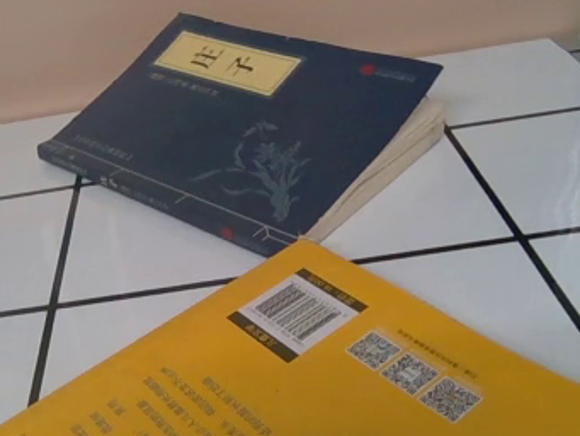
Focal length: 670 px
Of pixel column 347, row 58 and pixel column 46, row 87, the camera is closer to pixel column 347, row 58.
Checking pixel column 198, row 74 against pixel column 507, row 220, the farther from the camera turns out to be pixel column 198, row 74.
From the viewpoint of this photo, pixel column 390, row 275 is 279 mm away.
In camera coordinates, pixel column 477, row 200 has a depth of 318 mm.
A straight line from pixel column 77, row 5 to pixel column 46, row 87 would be 59 mm long.
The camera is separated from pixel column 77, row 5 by 438 mm.
